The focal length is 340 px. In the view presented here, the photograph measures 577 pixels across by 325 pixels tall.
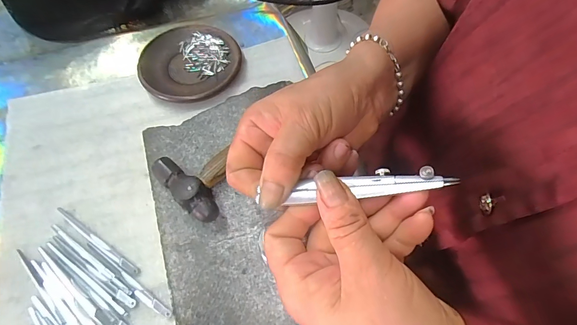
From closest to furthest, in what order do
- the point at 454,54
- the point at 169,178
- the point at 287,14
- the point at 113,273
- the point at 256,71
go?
the point at 454,54 → the point at 169,178 → the point at 113,273 → the point at 256,71 → the point at 287,14

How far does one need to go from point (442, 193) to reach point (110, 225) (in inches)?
11.42

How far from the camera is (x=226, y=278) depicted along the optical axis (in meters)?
0.242

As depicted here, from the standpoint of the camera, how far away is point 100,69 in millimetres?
404

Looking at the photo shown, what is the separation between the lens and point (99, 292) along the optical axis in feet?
0.932

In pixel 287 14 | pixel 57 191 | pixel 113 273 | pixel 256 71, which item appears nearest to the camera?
pixel 113 273

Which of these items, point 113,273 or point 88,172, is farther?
point 88,172

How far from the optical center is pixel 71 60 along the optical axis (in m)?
0.407

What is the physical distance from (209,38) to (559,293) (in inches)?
15.72

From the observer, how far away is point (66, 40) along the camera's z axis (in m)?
0.447

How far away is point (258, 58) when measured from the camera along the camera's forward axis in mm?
406

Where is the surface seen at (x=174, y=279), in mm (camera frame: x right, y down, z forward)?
(-80, 83, 241)

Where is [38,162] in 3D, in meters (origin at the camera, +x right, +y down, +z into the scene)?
(-0.254, 0.000, 0.345)

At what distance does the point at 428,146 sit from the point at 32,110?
1.332 feet

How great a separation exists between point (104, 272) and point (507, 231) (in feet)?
1.014

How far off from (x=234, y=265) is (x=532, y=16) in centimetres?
23.8

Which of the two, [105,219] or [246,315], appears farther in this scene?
[105,219]

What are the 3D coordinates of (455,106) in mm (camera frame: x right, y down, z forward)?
(109, -37, 222)

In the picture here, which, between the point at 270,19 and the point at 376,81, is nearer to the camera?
the point at 376,81

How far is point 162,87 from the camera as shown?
1.225ft

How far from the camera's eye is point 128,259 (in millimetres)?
301

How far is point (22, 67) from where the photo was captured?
40.6cm

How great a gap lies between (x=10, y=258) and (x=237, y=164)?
245mm
